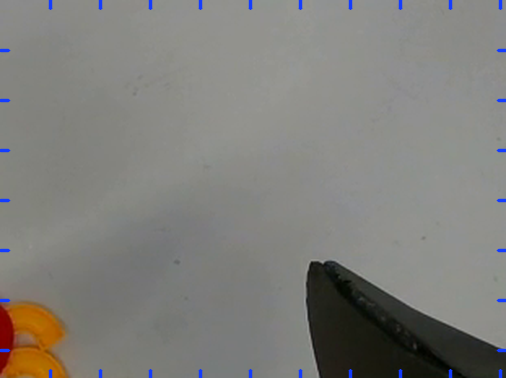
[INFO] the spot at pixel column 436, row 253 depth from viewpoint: 47.4 cm
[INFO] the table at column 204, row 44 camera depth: 42.0 cm
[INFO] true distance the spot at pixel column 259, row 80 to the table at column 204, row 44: 4.4 cm
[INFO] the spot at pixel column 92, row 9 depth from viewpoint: 39.1 cm
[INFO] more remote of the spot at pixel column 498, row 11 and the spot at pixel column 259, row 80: The spot at pixel column 498, row 11
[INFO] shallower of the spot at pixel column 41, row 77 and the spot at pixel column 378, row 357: The spot at pixel column 378, row 357
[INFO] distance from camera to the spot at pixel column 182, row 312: 38.8 cm
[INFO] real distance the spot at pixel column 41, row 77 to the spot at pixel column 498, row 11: 36.4 cm
